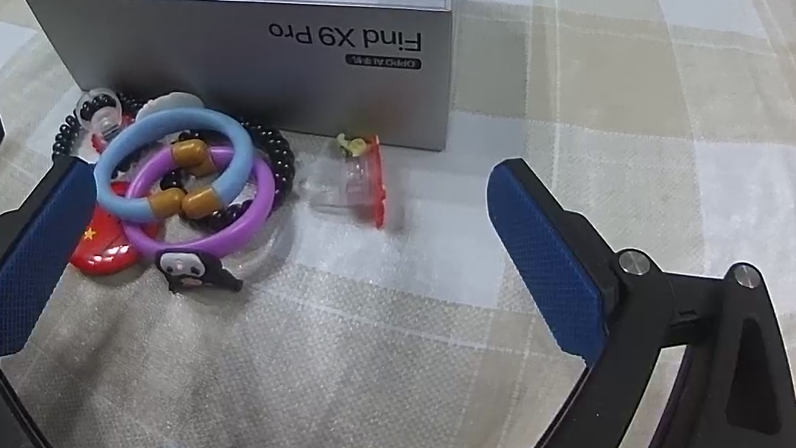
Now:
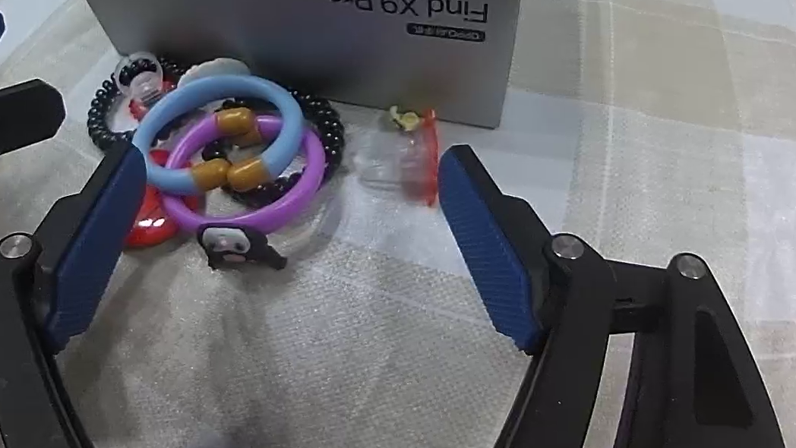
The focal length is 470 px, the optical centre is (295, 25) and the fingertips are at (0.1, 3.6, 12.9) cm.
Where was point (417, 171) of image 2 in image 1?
[363, 194]
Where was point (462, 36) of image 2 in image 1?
[399, 64]
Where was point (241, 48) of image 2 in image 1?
[195, 82]
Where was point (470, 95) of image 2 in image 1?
[413, 120]
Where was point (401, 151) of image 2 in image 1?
[347, 176]
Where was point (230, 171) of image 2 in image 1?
[185, 199]
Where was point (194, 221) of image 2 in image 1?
[152, 247]
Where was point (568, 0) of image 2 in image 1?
[514, 23]
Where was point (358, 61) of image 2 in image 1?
[302, 91]
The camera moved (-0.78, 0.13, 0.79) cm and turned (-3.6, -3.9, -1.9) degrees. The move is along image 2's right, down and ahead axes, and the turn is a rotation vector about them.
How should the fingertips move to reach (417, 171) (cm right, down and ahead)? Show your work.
Match in image 1: (363, 194)
Lens distortion: too large to triangulate
Depth by eye ≈ 13.5 cm
Right of the camera ≈ 3.7 cm
Down from the camera ≈ 4.4 cm
From the fingertips = (right, down, depth) − fingertips = (3.7, 4.4, 13.5) − (0.1, 3.6, 12.9) = (3.6, 0.8, 0.6) cm
Would the fingertips close on that exact spot? maybe
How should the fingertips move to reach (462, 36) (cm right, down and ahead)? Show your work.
Match in image 1: (399, 64)
Lens distortion: too large to triangulate
Depth by eye ≈ 12.9 cm
Right of the camera ≈ 4.8 cm
Down from the camera ≈ 0.3 cm
From the fingertips = (right, down, depth) − fingertips = (4.8, 0.3, 12.9) − (0.1, 3.6, 12.9) = (4.7, -3.3, 0.0) cm
Would the fingertips close on that exact spot? no
